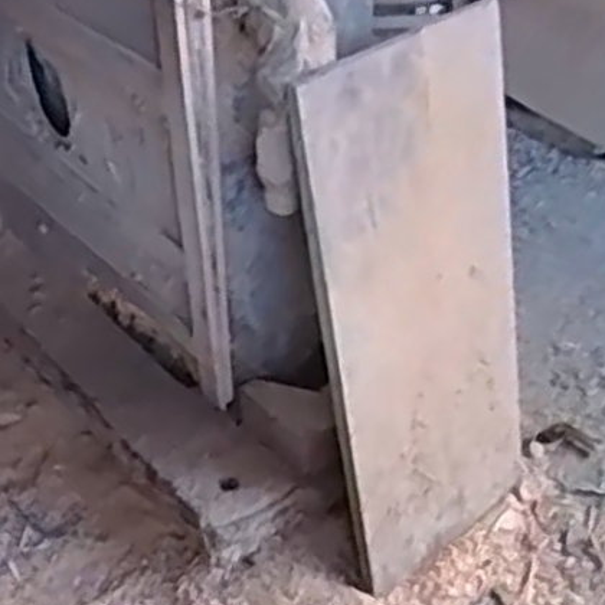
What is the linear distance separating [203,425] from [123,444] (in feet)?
0.31

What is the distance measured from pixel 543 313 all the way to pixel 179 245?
728 millimetres

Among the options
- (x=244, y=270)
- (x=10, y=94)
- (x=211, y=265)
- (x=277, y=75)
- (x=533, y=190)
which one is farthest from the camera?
(x=533, y=190)

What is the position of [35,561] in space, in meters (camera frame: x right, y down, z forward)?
(-0.293, 0.283, 1.084)

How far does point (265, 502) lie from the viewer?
39.01 inches

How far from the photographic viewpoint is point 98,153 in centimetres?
102.0

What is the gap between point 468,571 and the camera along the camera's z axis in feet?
3.50

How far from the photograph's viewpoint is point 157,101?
0.85 meters

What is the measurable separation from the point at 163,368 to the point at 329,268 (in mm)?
406

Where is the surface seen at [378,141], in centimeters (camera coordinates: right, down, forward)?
(6.5, -13.7, 86.9)

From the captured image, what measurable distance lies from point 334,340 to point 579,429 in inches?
19.94

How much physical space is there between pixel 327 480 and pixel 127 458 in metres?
0.23

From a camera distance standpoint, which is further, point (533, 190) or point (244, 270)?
point (533, 190)

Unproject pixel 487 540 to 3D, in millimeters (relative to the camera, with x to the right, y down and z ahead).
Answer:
(207, 267, 1102)

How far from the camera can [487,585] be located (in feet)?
3.48

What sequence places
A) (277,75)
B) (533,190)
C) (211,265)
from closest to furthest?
(277,75)
(211,265)
(533,190)

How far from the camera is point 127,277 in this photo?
1.07 m

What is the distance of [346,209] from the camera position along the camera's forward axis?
87.4 centimetres

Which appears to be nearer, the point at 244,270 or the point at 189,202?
the point at 189,202

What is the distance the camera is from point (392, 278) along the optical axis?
92.0 cm

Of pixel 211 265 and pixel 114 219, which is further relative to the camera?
pixel 114 219

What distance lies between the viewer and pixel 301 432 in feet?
3.32

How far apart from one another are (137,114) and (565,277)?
0.89 meters
